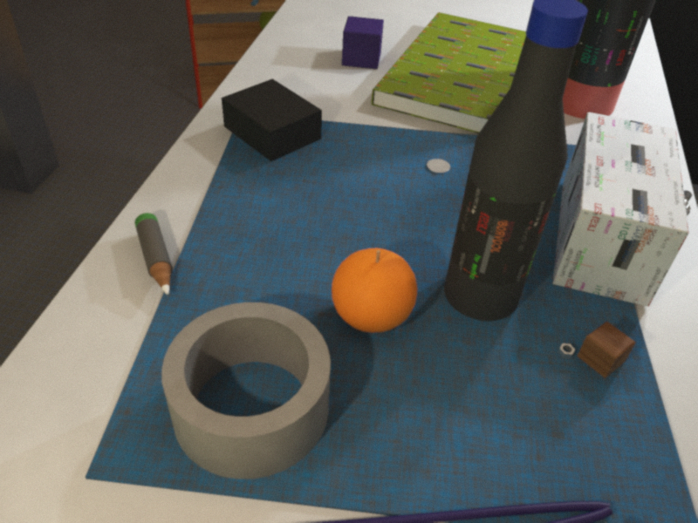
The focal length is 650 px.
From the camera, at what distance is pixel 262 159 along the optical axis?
0.638 metres

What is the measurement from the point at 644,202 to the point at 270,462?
1.079 ft

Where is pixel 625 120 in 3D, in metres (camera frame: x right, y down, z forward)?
(0.242, -0.124, 0.570)

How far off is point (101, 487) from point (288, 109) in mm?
390

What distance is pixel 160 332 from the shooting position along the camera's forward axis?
1.559 feet

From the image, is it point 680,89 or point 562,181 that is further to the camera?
point 680,89

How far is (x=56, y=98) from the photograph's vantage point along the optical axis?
1.957 meters

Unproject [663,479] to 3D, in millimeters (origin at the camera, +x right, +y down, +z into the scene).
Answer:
(198, 138, 409)

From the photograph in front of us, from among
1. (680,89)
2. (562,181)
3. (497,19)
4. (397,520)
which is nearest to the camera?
(397,520)

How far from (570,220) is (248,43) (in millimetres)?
1639

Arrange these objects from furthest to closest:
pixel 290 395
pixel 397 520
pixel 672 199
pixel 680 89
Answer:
1. pixel 680 89
2. pixel 672 199
3. pixel 290 395
4. pixel 397 520

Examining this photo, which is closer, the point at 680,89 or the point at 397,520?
the point at 397,520

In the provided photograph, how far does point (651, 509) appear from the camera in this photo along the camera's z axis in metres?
0.394

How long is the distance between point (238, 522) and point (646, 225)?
34.4 centimetres

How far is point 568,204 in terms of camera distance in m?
0.554

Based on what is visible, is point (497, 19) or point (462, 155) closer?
point (462, 155)

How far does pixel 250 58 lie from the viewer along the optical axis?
2.601 feet

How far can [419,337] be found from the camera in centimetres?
48.3

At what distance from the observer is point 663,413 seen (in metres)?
0.445

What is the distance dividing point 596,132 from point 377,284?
0.253 metres

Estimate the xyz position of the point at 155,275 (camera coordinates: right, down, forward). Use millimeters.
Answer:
(-148, 11, 499)

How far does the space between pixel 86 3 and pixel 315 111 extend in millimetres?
2211

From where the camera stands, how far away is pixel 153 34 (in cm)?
229.7
